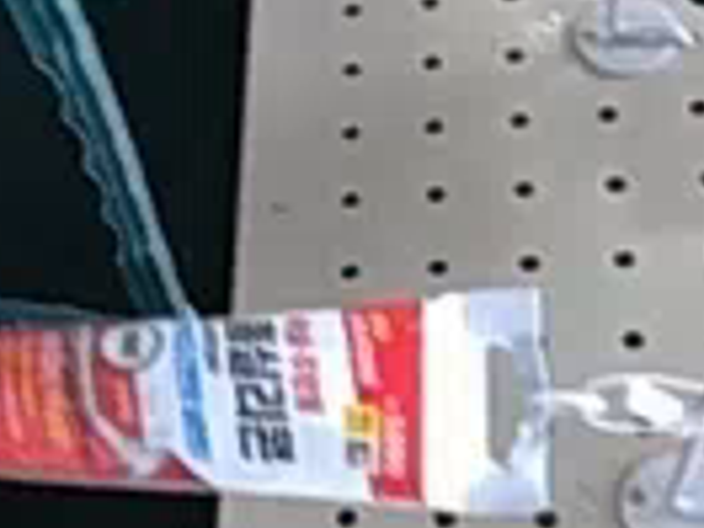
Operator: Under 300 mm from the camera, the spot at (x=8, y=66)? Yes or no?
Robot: No.
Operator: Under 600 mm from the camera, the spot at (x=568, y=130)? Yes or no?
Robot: Yes.
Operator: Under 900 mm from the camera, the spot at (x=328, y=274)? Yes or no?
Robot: Yes.
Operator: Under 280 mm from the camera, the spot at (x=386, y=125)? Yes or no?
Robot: No.
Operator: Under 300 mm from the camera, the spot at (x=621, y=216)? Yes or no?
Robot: No.
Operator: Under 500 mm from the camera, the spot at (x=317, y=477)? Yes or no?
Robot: Yes.
